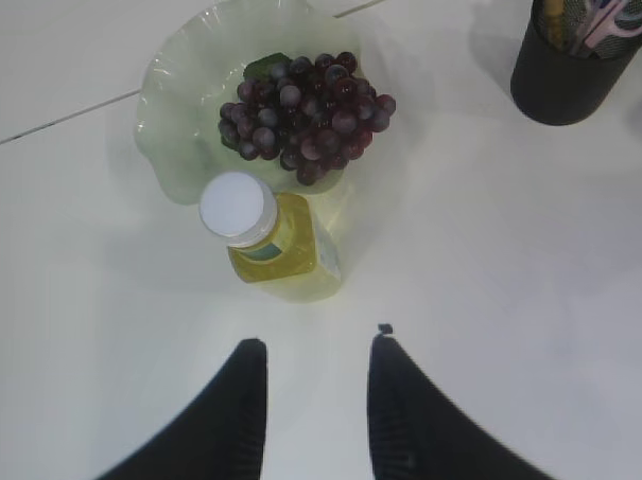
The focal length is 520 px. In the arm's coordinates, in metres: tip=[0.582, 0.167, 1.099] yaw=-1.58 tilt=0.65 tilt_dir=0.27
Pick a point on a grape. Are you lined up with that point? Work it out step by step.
Grape: pixel (343, 119)
Going straight down, the gripper lands at: (392, 377)
Offset right in the picture: about -0.027 m
Offset up in the picture: about 0.190 m
Picture right, in the arm's axes = (cos(yaw), sin(yaw)) = (cos(-1.58), sin(-1.58)) = (-0.009, -1.000)
Picture up, in the arm's axes = (-sin(yaw), cos(yaw)) = (1.000, -0.009)
Move = offset right * picture right + offset up * picture up = -0.027 * (-0.009, -1.000) + 0.190 * (1.000, -0.009) = (0.190, 0.025) m
Target = tip + move = (0.582, 0.167) + (0.190, 0.025) = (0.772, 0.192) m
Length of the move = sqrt(0.190^2 + 0.025^2) = 0.192 m
Lined up (within 0.02 m)? 0.192 >= 0.02, so no
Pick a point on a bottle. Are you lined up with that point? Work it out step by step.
Bottle: pixel (281, 251)
Going straight down, the gripper lands at: (392, 377)
Offset right in the picture: about -0.061 m
Offset up in the picture: about 0.077 m
Picture right, in the arm's axes = (cos(yaw), sin(yaw)) = (cos(-1.58), sin(-1.58)) = (-0.009, -1.000)
Picture up, in the arm's axes = (-sin(yaw), cos(yaw)) = (1.000, -0.009)
Move = offset right * picture right + offset up * picture up = -0.061 * (-0.009, -1.000) + 0.077 * (1.000, -0.009) = (0.078, 0.060) m
Target = tip + move = (0.582, 0.167) + (0.078, 0.060) = (0.660, 0.227) m
Length of the move = sqrt(0.078^2 + 0.060^2) = 0.098 m
Lined up (within 0.02 m)? 0.098 >= 0.02, so no
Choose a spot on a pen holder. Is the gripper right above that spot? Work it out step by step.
Pen holder: pixel (557, 89)
Going straight down, the gripper lands at: (392, 377)
Offset right in the picture: about 0.135 m
Offset up in the picture: about 0.220 m
Picture right, in the arm's axes = (cos(yaw), sin(yaw)) = (cos(-1.58), sin(-1.58)) = (-0.009, -1.000)
Picture up, in the arm's axes = (-sin(yaw), cos(yaw)) = (1.000, -0.009)
Move = offset right * picture right + offset up * picture up = 0.135 * (-0.009, -1.000) + 0.220 * (1.000, -0.009) = (0.219, -0.137) m
Target = tip + move = (0.582, 0.167) + (0.219, -0.137) = (0.801, 0.030) m
Length of the move = sqrt(0.219^2 + (-0.137)^2) = 0.258 m
Lined up (within 0.02 m)? 0.258 >= 0.02, so no
